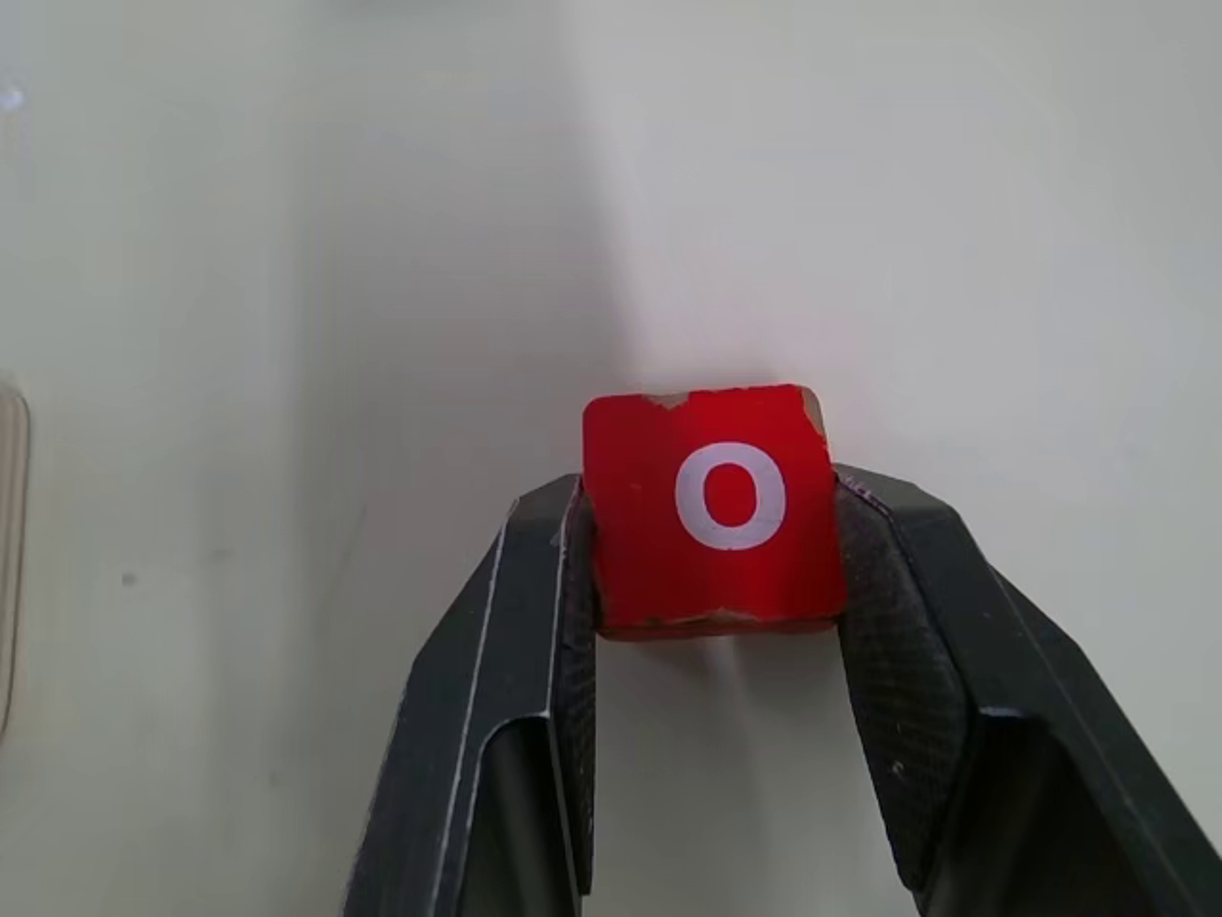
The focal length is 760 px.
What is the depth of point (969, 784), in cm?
6.1
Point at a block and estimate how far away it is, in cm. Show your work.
Position in the image: (713, 505)
Edges: (703, 392), (719, 615)
Size in the image = √((719 - 703)² + (615 - 392)²) = 224 px
Actual size ≈ 2.9 cm
Distance from the camera = focal length · actual size / size in the image = 760 · 2.9 / 224 = 9.8 cm
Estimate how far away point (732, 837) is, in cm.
9.0
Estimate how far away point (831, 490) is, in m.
0.094
